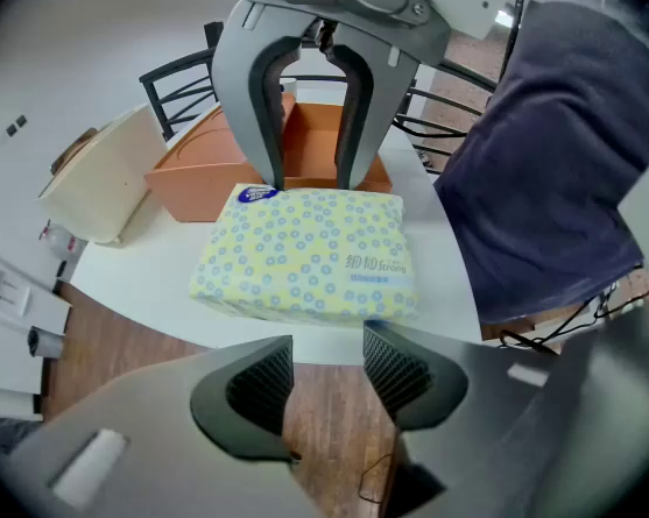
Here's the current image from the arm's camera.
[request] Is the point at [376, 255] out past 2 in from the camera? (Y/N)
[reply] Y.
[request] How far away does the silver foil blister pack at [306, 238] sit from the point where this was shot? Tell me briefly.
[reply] This photo doesn't show any silver foil blister pack.
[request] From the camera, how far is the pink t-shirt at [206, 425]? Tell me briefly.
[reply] There isn't a pink t-shirt in this view.
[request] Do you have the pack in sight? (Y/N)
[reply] Y.
